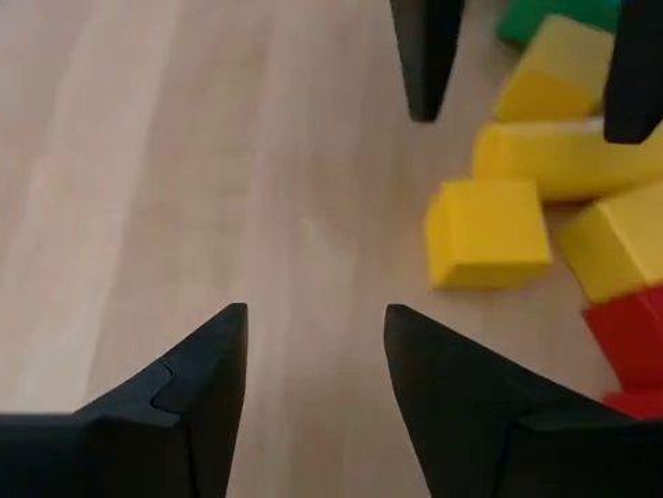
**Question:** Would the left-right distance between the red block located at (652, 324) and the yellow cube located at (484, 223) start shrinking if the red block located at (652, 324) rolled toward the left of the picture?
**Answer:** yes

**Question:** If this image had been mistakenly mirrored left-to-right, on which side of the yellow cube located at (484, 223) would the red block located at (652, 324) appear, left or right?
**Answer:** left

